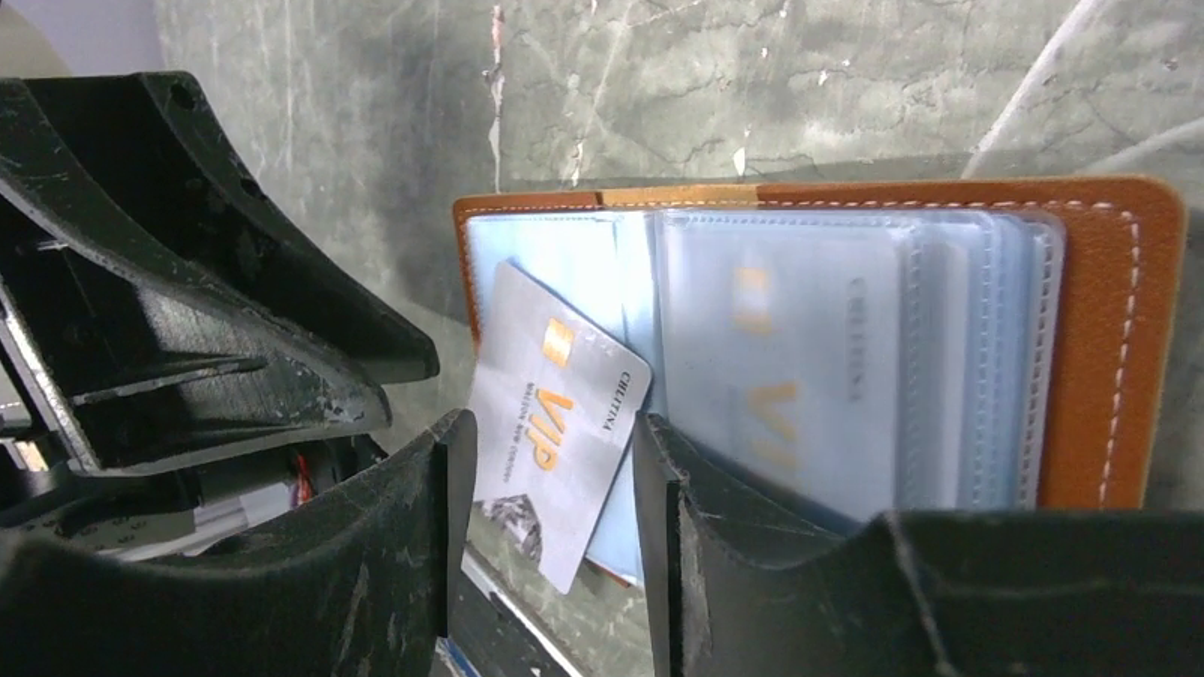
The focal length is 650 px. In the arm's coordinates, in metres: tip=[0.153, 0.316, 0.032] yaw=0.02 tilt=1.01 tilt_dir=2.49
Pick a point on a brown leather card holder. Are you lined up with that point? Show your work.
Brown leather card holder: at (1122, 215)
Where the gripper would land, going straight down: (602, 414)
Error right in the image ≈ 0.090 m
Error up in the image ≈ 0.055 m
Image right, in the arm's axes = (cos(yaw), sin(yaw)) = (cos(0.02), sin(0.02)) = (1.000, 0.020)
Image up, in the arm's axes = (-sin(yaw), cos(yaw)) = (-0.020, 1.000)
Move = error right × image right + error up × image up = 0.090 × (1.000, 0.020) + 0.055 × (-0.020, 1.000) = (0.089, 0.057) m
New position = tip + move = (0.153, 0.316) + (0.089, 0.057) = (0.242, 0.373) m
Distance to move = √(0.089² + 0.057²) = 0.106 m
Lined up (within 0.02 m)? 0.106 ≥ 0.02, so no
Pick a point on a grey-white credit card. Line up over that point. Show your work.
Grey-white credit card: at (560, 380)
Where the gripper would land, going straight down: (602, 414)
Error right in the image ≈ -0.015 m
Error up in the image ≈ 0.005 m
Image right, in the arm's axes = (cos(yaw), sin(yaw)) = (cos(0.02), sin(0.02)) = (1.000, 0.020)
Image up, in the arm's axes = (-sin(yaw), cos(yaw)) = (-0.020, 1.000)
Move = error right × image right + error up × image up = -0.015 × (1.000, 0.020) + 0.005 × (-0.020, 1.000) = (-0.015, 0.005) m
New position = tip + move = (0.153, 0.316) + (-0.015, 0.005) = (0.138, 0.321) m
Distance to move = √((-0.015)² + 0.005²) = 0.016 m
Lined up before moving (within 0.02 m)? 0.016 < 0.02, so yes
